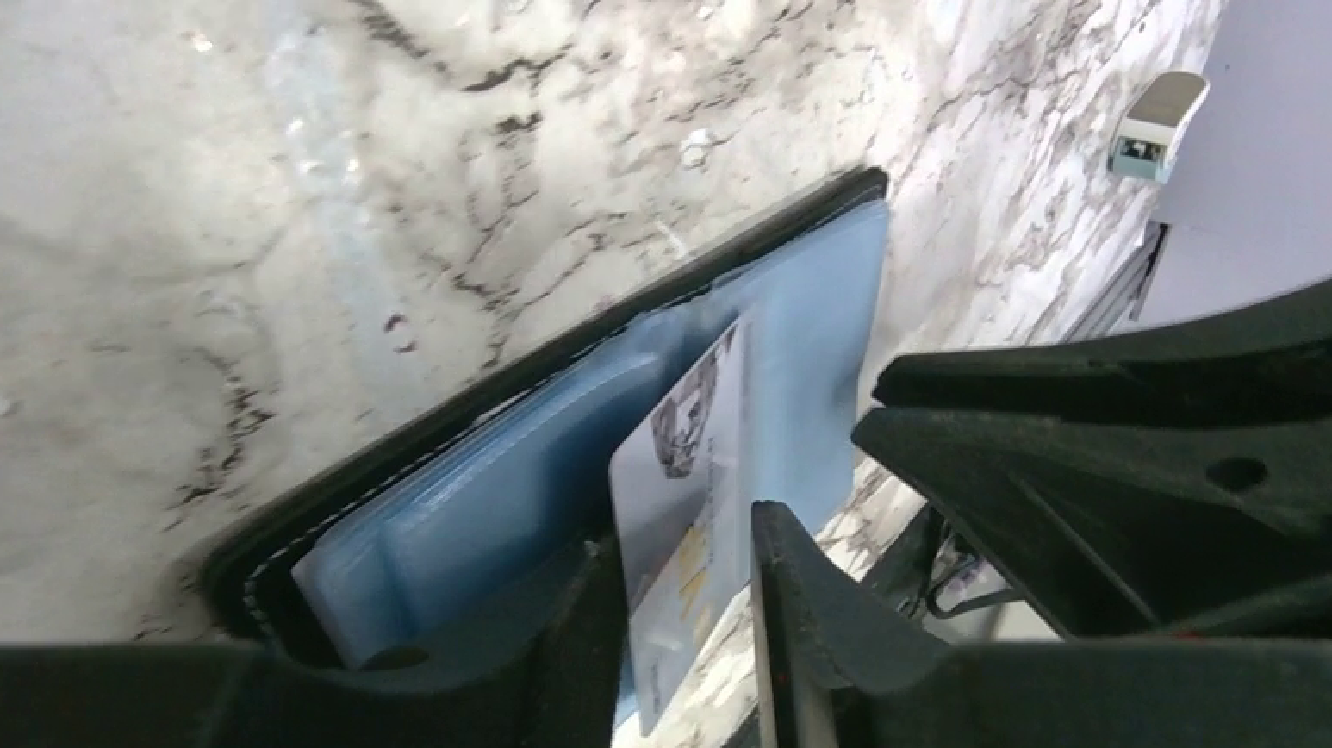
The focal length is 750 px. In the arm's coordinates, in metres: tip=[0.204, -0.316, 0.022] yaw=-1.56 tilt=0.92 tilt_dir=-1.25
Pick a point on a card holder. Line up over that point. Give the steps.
Card holder: pixel (402, 535)
Going straight down, the gripper lands at: (690, 515)
Error right in the picture: about -0.053 m
Error up in the picture: about 0.033 m (measured in the arm's xy plane; from this camera angle, the point appears below the landing spot)
Picture right, in the arm's axes = (cos(yaw), sin(yaw)) = (cos(-1.56), sin(-1.56)) = (0.011, -1.000)
Picture up, in the arm's axes = (-sin(yaw), cos(yaw)) = (1.000, 0.011)
Move = error right * picture right + error up * picture up = -0.053 * (0.011, -1.000) + 0.033 * (1.000, 0.011) = (0.032, 0.053) m
New position = tip + move = (0.204, -0.316) + (0.032, 0.053) = (0.236, -0.263) m
Length of the move = sqrt(0.032^2 + 0.053^2) = 0.062 m
Lined up before the move (within 0.02 m)? 0.062 >= 0.02, so no
